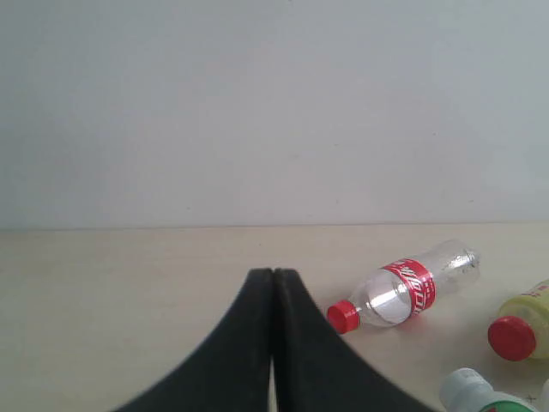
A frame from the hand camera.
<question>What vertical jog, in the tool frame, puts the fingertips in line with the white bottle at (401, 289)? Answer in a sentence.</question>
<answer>It's 0.19 meters down.</answer>
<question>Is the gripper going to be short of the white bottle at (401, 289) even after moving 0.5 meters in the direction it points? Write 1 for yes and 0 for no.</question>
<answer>0</answer>
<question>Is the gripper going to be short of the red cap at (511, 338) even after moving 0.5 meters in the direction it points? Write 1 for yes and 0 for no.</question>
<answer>0</answer>
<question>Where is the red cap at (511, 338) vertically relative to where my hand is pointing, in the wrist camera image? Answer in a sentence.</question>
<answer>Moving 0.21 meters down aligns it.</answer>
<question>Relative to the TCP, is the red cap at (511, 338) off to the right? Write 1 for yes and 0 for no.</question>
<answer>1</answer>
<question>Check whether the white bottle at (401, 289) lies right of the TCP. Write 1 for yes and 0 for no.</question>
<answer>1</answer>
